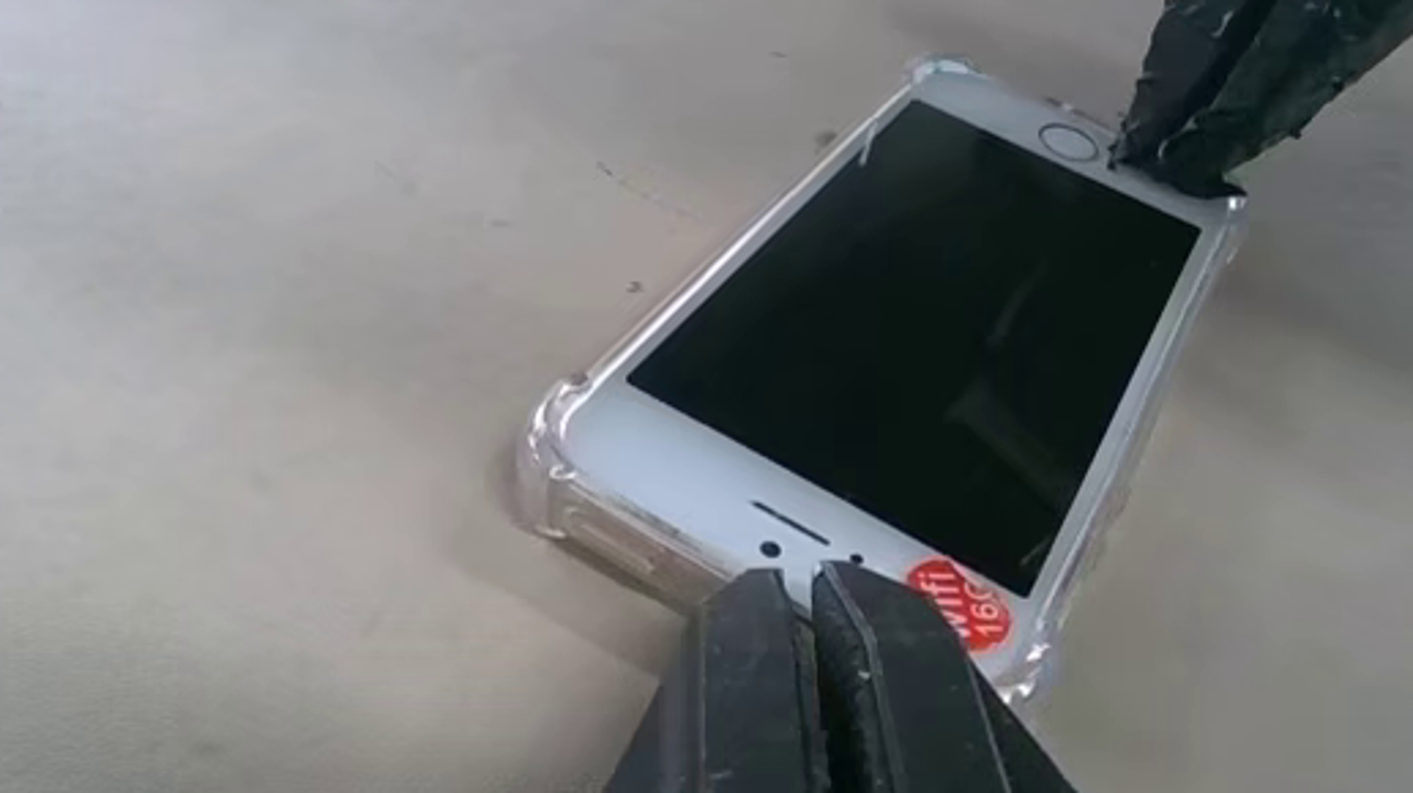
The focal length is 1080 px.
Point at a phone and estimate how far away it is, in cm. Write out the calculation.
Position in the image: (906, 378)
Endpoints: (694, 273), (1127, 471)
Span in the image = sqrt((1127 - 694)**2 + (471 - 273)**2) = 476 px
True span ~ 5.9 cm
Distance from the camera = focal length * true span / span in the image = 1080 * 5.9 / 476 = 13.4 cm
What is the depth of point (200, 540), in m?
0.107
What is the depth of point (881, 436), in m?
0.126
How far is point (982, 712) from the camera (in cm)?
7.1
